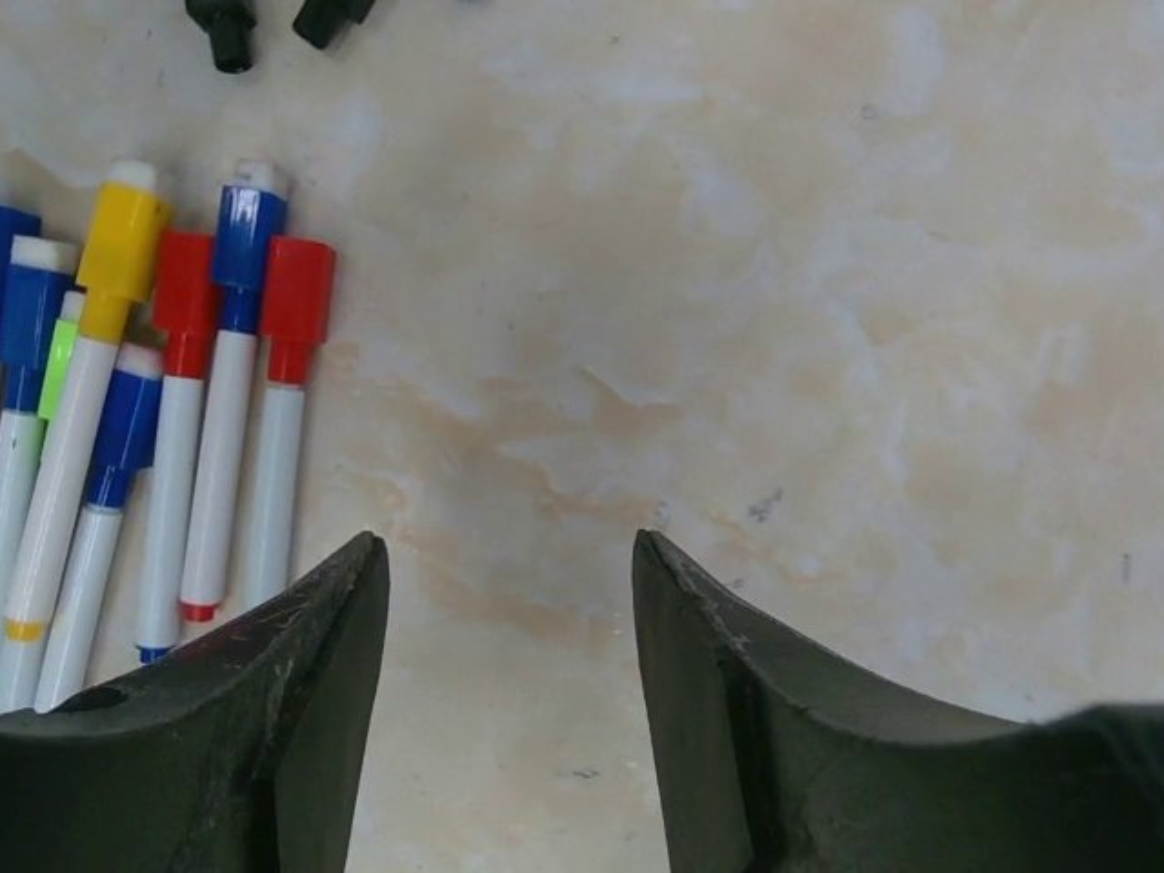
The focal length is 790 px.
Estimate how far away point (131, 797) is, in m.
0.052
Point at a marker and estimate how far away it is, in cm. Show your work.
Position in the image: (255, 195)
Edges: (190, 621), (260, 162)
Size in pixels = √((260 - 190)² + (621 - 162)²) = 464 px
Physical size ≈ 11.3 cm
Distance = focal length · physical size / size in pixels = 790 · 11.3 / 464 = 19.2 cm
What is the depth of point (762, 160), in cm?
18.9
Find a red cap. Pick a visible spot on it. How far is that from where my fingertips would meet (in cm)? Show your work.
Where the fingertips would meet: at (510, 550), depth ≈ 14.9 cm
Red cap: at (297, 280), depth ≈ 18.1 cm
Forward = object depth - fingertip depth = 18.1 - 14.9 = 3.2 cm
Right of the fingertips ≈ -5.0 cm
Down from the fingertips ≈ -5.8 cm
Straight-line distance = √(forward² + right² + down²) = √(3.2² + (-5.0)² + (-5.8)²) = 8.3 cm
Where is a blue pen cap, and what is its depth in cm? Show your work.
Position in the image: (131, 401)
Edges: (112, 508), (144, 348)
Size in pixels = √((144 - 112)² + (508 - 348)²) = 163 px
Physical size ≈ 4.0 cm
Distance = focal length · physical size / size in pixels = 790 · 4.0 / 163 = 19.4 cm
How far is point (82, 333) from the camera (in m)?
0.176
